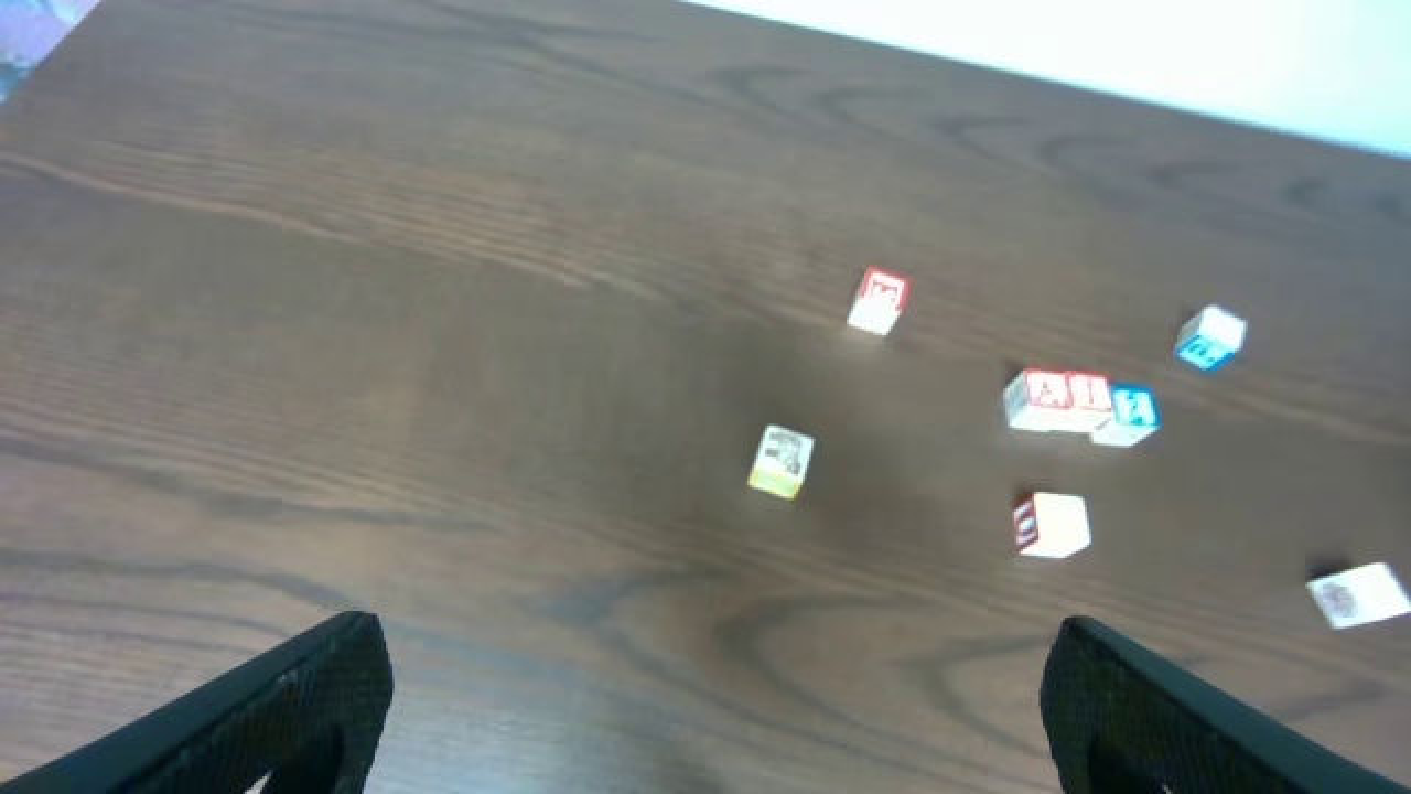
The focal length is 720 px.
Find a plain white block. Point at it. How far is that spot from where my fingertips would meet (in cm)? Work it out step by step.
Where the fingertips would meet: at (704, 651), depth ≈ 9.5 cm
Plain white block: at (1050, 517), depth ≈ 43.4 cm
Ahead = object depth - fingertip depth = 43.4 - 9.5 = 33.9 cm
Right of the fingertips ≈ 20.7 cm
Down from the fingertips ≈ 3.9 cm
Straight-line distance = √(ahead² + right² + down²) = √(33.9² + 20.7² + 3.9²) = 39.9 cm
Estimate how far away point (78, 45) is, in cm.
55.3
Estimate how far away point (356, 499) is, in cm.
41.6
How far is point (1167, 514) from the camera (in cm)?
47.9
